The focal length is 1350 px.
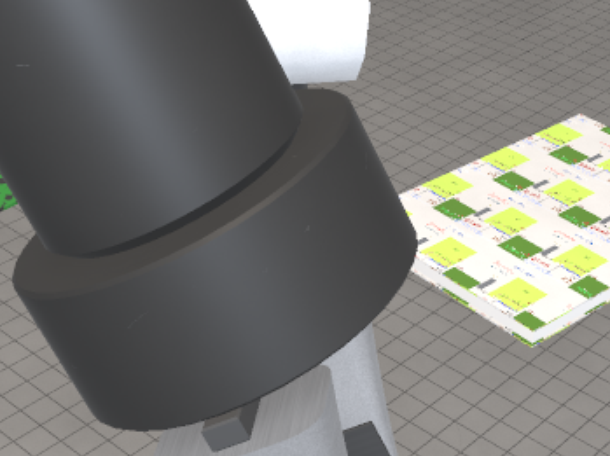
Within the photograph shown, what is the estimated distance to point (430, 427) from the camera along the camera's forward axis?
0.631 meters

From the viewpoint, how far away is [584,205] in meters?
0.778

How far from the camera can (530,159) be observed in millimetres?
821

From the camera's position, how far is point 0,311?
0.700 metres

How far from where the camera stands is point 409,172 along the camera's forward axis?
82.7 cm

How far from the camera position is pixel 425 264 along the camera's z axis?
0.729 meters

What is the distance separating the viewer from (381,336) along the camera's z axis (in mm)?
688

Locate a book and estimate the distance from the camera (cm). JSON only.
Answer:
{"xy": [563, 224], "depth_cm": 76.0}

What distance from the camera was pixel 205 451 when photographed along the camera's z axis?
0.914 feet
